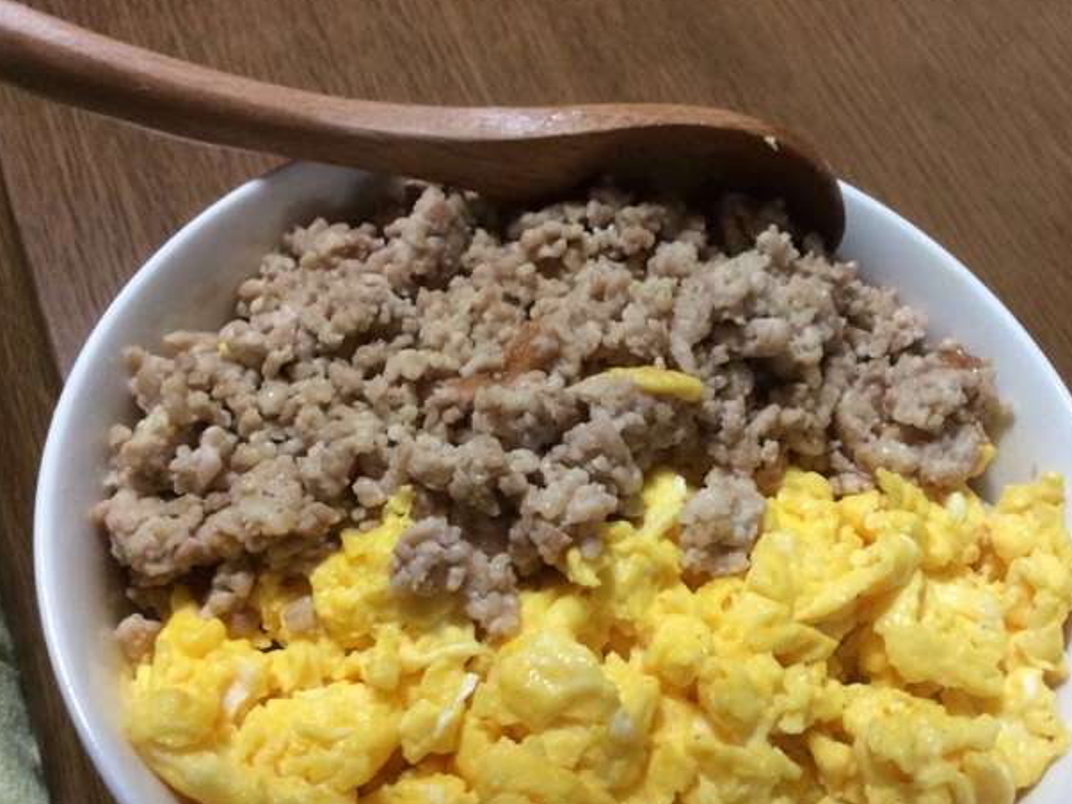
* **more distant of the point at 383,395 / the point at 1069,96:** The point at 1069,96
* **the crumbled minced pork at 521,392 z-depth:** 195 mm
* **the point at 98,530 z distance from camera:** 196 mm
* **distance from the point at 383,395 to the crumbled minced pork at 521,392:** 20 mm
